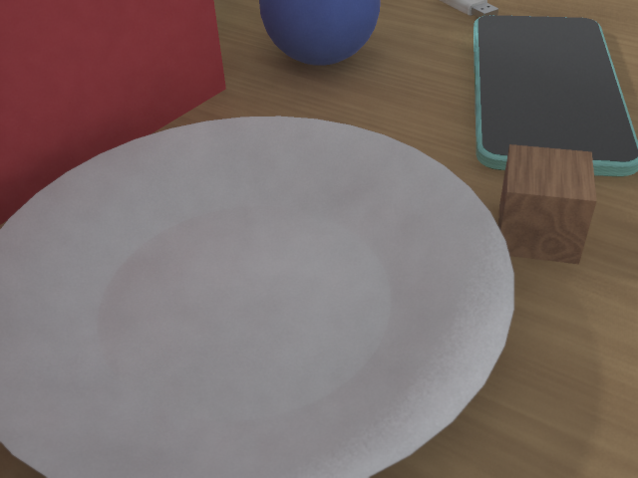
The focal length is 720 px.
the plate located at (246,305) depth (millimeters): 268
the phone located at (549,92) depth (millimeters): 366
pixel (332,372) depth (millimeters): 243
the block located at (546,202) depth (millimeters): 267
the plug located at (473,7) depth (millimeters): 449
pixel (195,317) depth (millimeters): 264
